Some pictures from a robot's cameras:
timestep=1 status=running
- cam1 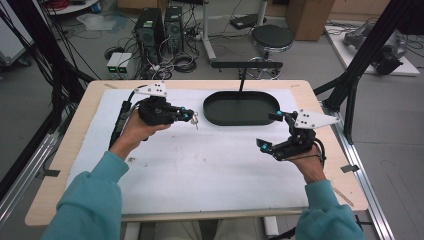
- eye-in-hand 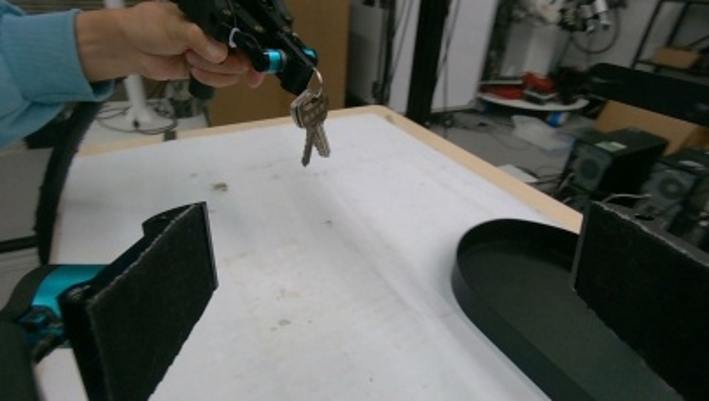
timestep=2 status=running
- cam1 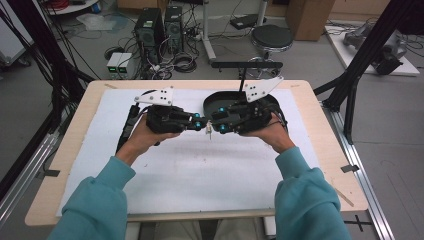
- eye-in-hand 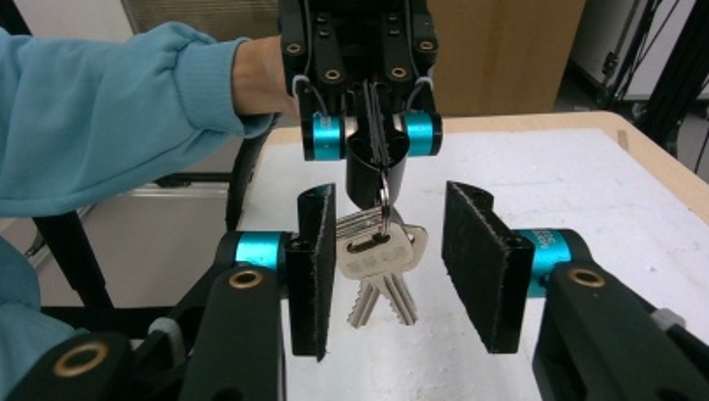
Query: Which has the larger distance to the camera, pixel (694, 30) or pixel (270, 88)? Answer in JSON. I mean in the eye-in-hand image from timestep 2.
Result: {"result": "pixel (694, 30)"}
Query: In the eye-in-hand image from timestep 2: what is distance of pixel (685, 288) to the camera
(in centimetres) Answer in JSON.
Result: {"result_cm": 34}
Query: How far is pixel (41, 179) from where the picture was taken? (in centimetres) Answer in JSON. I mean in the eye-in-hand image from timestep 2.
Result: {"result_cm": 31}
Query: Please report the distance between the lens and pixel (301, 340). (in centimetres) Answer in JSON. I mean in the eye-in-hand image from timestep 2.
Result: {"result_cm": 8}
